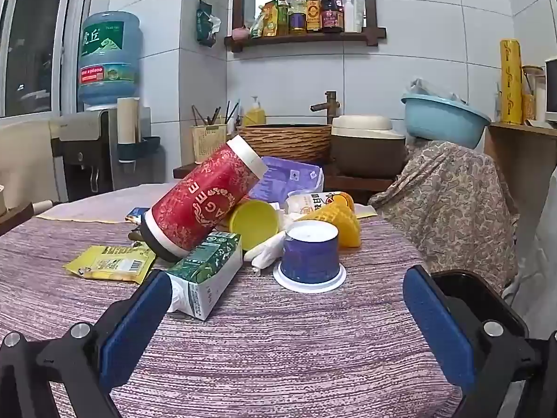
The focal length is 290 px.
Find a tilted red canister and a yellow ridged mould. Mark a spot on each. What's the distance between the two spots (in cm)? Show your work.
Tilted red canister: pixel (202, 196), depth ~ 33.1 cm
Yellow ridged mould: pixel (338, 223), depth ~ 36.0 cm
Gap across the image ~ 16.8 cm
Depth gap = 36.0 - 33.1 = 2.9 cm
Distance = sqrt(gap across the image**2 + depth gap**2) = sqrt(16.8**2 + 2.9**2) = 17.0 cm
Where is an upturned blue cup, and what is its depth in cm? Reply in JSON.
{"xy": [310, 255], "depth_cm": 31.0}
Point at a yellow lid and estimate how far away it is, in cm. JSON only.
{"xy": [253, 223], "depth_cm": 37.1}
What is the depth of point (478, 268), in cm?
78.5
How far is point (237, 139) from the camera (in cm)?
34.7
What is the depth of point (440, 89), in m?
0.871
